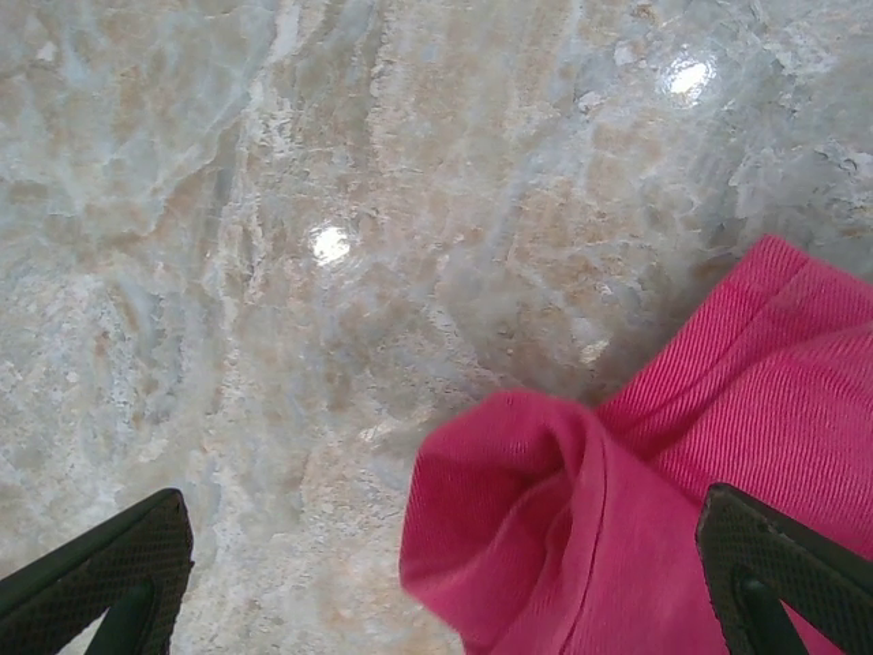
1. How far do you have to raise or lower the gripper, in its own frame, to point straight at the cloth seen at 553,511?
2.1in down
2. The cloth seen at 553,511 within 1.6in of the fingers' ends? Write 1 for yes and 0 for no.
0
